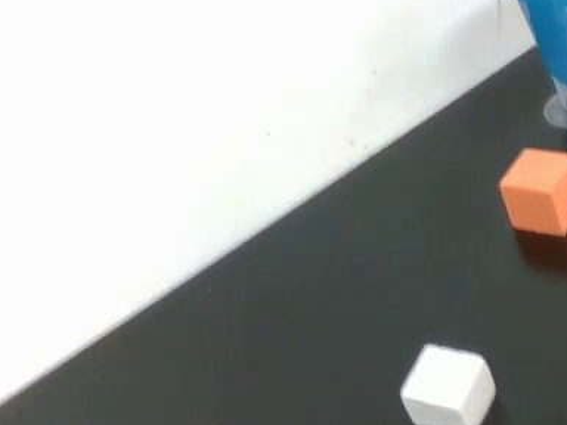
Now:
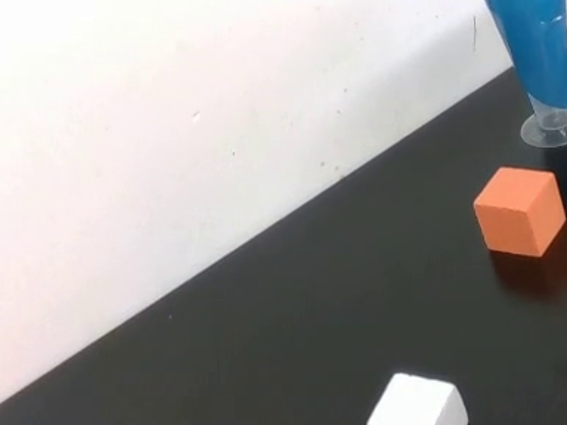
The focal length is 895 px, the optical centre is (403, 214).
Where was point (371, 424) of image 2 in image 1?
[404, 393]
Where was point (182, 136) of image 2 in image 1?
[220, 117]
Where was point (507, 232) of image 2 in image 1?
[531, 212]
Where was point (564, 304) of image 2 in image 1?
out of view
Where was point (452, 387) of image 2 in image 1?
[482, 361]
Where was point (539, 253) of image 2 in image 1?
[563, 232]
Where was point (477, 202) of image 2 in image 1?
[503, 184]
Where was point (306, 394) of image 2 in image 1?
[342, 364]
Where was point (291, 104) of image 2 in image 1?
[323, 85]
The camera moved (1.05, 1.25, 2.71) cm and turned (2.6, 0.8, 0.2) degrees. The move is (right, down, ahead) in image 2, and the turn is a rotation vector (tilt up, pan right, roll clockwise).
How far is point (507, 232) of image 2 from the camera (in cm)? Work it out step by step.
Match in image 1: (531, 212)
Lens distortion: small
Without the rotation = (531, 212) rotated by (-2.6, -0.8, -0.2) degrees = (518, 252)
Shift in y = 252 − 232 = 20 px
Pixels from centre = 252 − 214 = 38 px
Depth = (focal length × move down − pixels from centre × move ahead) / shift = (895 × 1.25 − 38 × 2.71) / 20 = (1118.75 − 102.98) / 20 = 1015.77 / 20 = 50.8 cm
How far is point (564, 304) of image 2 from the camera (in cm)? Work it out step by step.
Match in image 1: out of view, so can't triangulate
Depth ≈ 47.6 cm
